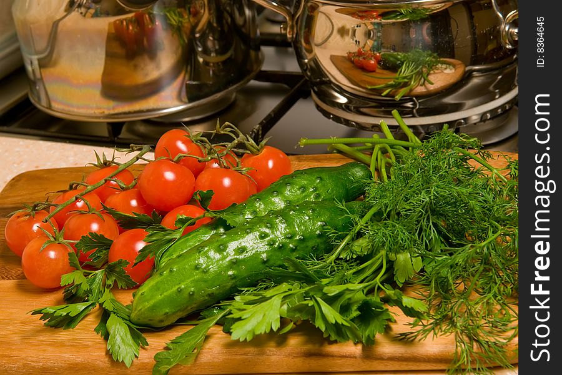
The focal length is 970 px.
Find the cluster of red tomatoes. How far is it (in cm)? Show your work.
Pixel: (140, 199)
Opposite edges: (15, 251), (282, 151)
Apparent size = √((282 - 15)² + (251 - 151)²) = 285 px
Real size ≈ 15.2 cm
Depth = focal length × real size / apparent size = 970 × 15.2 / 285 = 51.7 cm
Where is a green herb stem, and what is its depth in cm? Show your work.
Pixel: (354, 141)
Opposite edges: (298, 141), (414, 144)
Apparent size = √((414 - 298)² + (144 - 141)²) = 116 px
Real size ≈ 7.0 cm
Depth = focal length × real size / apparent size = 970 × 7.0 / 116 = 58.5 cm
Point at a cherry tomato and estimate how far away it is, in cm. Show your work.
Pixel: (223, 187)
Opposite edges: (195, 180), (251, 192)
Apparent size = √((251 - 195)² + (192 - 180)²) = 57 px
Real size ≈ 3.0 cm
Depth = focal length × real size / apparent size = 970 × 3.0 / 57 = 51.1 cm
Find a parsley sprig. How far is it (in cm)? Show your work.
Pixel: (98, 295)
Opposite edges: (77, 243), (127, 365)
Apparent size = √((127 - 77)² + (365 - 243)²) = 132 px
Real size ≈ 6.5 cm
Depth = focal length × real size / apparent size = 970 × 6.5 / 132 = 47.8 cm
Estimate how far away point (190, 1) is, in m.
0.62
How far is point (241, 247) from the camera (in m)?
0.47
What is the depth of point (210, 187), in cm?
51.1
